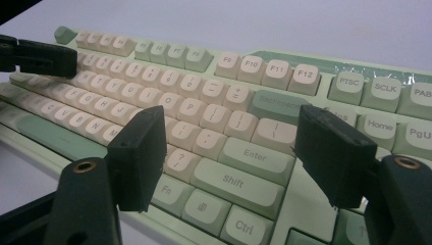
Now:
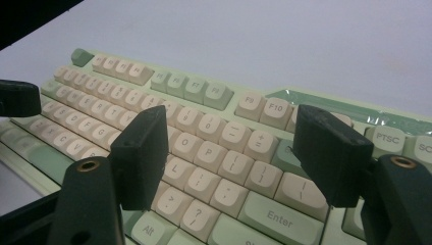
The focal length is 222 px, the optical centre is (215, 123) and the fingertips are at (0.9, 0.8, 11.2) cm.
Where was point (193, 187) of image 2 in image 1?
[176, 136]
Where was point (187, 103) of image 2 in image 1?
[170, 68]
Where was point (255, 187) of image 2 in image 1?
[233, 132]
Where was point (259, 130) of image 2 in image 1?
[236, 84]
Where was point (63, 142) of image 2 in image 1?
[51, 110]
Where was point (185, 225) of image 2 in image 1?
[170, 167]
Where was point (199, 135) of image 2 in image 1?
[181, 93]
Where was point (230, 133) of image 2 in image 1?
[210, 88]
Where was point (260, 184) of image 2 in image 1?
[237, 129]
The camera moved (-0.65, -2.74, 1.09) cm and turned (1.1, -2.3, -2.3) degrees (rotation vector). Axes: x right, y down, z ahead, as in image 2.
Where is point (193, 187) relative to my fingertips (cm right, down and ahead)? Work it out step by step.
Same point in image 1: (176, 136)
Lens distortion: small
Corrected for the turn = (176, 136) rotated by (-1.1, 2.3, 2.3) degrees = (185, 139)
Disparity in y = 139 - 187 = -48 px
Pixels from centre = 139 - 123 = 16 px
Depth = (focal length · move down - pixels from centre · move ahead) / disparity = (222 · (-2.74) - 16 · 1.09) / (-48) = (-608.28 - 17.44) / (-48) = -625.72 / (-48) = 13.0 cm
Right of the camera = (x - centre x) · depth / focal length = (193 - 215) · 13.0 / 222 = -1.3 cm
Down from the camera = (y - centre y) · depth / focal length = (187 - 123) · 13.0 / 222 = 3.7 cm
From the fingertips = (right, down, depth) - fingertips = (-1.3, 3.7, 13.0) - (0.9, 0.8, 11.2) = (-2.2, 2.9, 1.8) cm
If I closed now, would that point be between the fingertips? no
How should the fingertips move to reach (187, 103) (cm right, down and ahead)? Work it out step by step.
Same point in image 1: (170, 68)
Lens distortion: small
Corrected for the turn = (170, 68) rotated by (-1.1, 2.3, 2.3) degrees = (182, 71)
Disparity in y = 71 - 103 = -32 px
Pixels from centre = 71 - 123 = -52 px
Depth = (focal length · move down - pixels from centre · move ahead) / disparity = (222 · (-2.74) - (-52) · 1.09) / (-32) = (-608.28 - (-56.68)) / (-32) = -551.6 / (-32) = 17.2 cm
Right of the camera = (x - centre x) · depth / focal length = (187 - 215) · 17.2 / 222 = -2.2 cm
Down from the camera = (y - centre y) · depth / focal length = (103 - 123) · 17.2 / 222 = -1.5 cm
From the fingertips = (right, down, depth) - fingertips = (-2.2, -1.5, 17.2) - (0.9, 0.8, 11.2) = (-3.1, -2.3, 6.0) cm
If I closed now, would that point be between the fingertips? no
